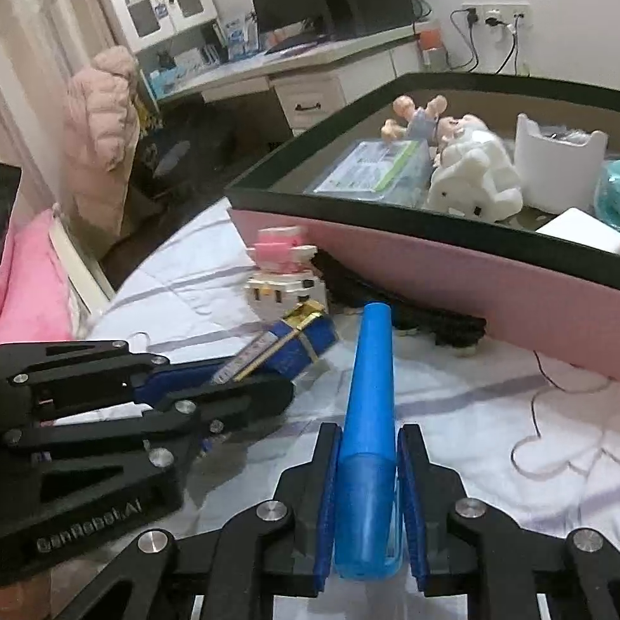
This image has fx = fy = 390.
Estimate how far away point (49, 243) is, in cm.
94.3
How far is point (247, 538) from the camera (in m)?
0.067
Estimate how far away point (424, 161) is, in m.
0.227
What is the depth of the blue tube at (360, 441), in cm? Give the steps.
True size ≈ 1.5 cm
Edge pixels: (340, 441), (396, 441)
Apparent size = 396 − 340 = 56 px
Distance from the camera = focal length × true size / apparent size = 390 × 1.5 / 56 = 10.4 cm
